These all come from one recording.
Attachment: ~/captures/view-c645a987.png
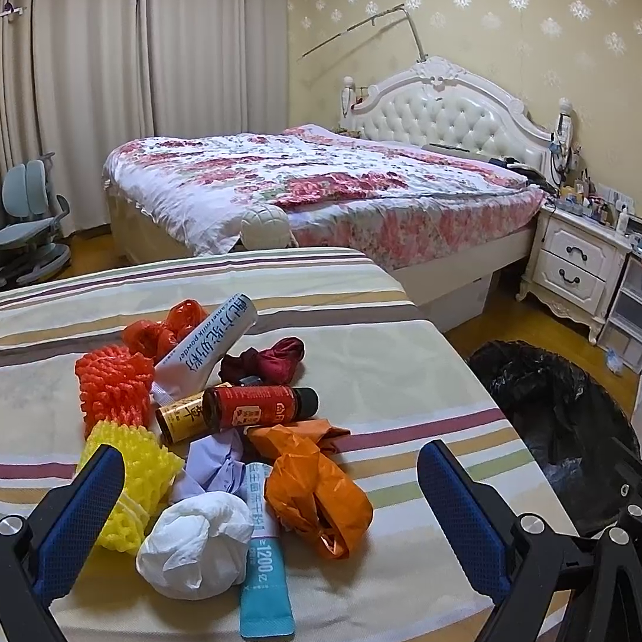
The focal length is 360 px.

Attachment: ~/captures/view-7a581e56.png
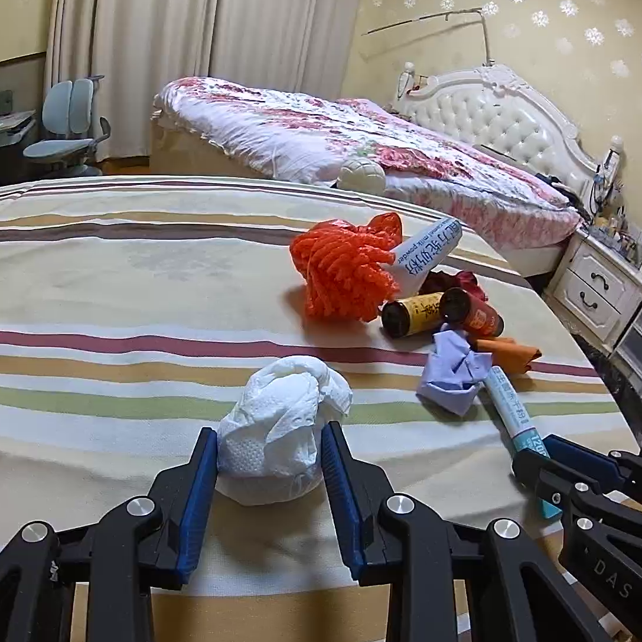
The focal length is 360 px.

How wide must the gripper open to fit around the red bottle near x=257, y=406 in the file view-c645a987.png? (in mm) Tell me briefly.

The red bottle near x=257, y=406 in the file view-c645a987.png: about 22 mm.

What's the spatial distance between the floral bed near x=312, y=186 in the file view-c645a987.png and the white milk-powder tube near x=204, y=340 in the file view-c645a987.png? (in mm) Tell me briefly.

They're about 659 mm apart.

